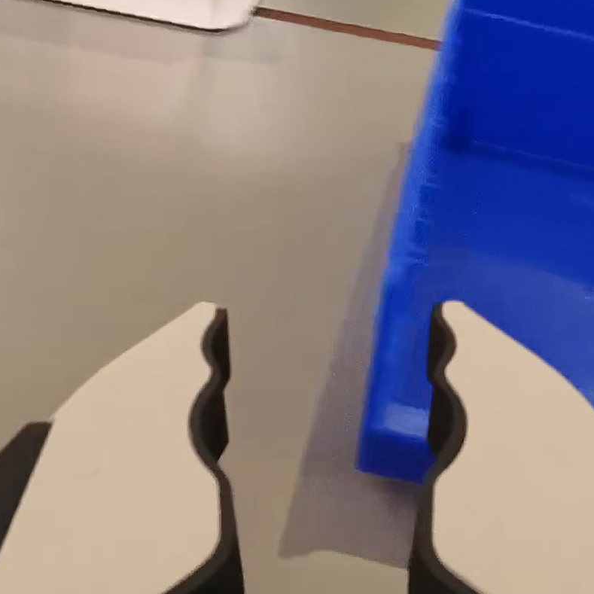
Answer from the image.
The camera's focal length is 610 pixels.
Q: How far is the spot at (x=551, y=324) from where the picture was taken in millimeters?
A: 297
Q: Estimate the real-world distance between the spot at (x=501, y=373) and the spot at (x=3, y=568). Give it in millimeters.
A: 77
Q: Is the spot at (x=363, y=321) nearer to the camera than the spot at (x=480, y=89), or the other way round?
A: spot at (x=363, y=321)
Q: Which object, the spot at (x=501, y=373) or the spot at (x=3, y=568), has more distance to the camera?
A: spot at (x=501, y=373)
